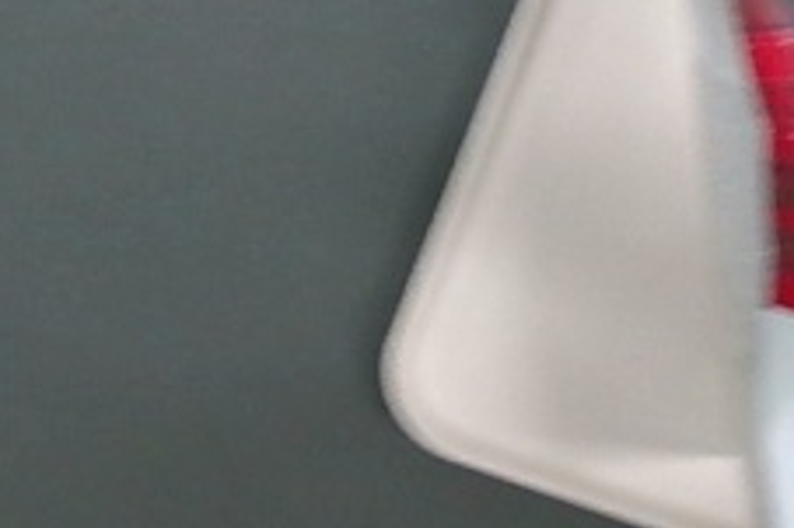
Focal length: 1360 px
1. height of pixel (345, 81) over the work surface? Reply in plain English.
Measured up from the work surface, pixel (345, 81) is at 0 mm.
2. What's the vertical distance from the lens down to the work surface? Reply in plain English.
The lens's height over the work surface is 431 mm.
